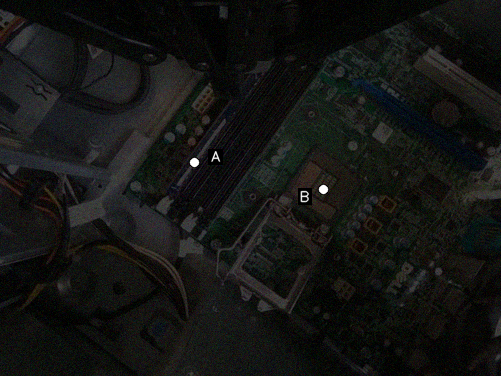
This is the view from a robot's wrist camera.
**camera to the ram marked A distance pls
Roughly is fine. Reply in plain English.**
The camera sees the ram marked A at a depth of 0.21 m.

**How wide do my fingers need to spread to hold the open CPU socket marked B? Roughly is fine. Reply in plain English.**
Edge to edge, the open CPU socket marked B spans 0.04 m.

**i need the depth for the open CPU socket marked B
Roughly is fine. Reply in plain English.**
From the lens, the open CPU socket marked B is about 0.22 m away.

